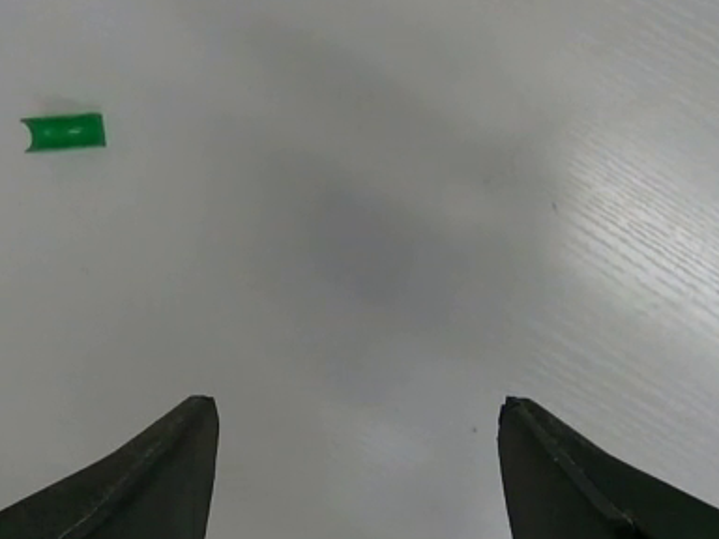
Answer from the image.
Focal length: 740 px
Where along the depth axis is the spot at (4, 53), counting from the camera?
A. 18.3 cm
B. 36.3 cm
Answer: B. 36.3 cm
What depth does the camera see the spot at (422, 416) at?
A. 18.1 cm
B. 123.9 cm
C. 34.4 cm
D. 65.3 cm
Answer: C. 34.4 cm
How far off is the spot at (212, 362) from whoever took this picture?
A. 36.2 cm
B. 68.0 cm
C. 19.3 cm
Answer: A. 36.2 cm
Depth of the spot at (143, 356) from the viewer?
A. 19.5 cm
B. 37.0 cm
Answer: B. 37.0 cm
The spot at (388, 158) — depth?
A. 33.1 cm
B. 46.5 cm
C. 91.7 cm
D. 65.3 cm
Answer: A. 33.1 cm
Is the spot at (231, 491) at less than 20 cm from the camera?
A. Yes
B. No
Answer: B. No
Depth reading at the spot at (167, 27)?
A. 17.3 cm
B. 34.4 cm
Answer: B. 34.4 cm
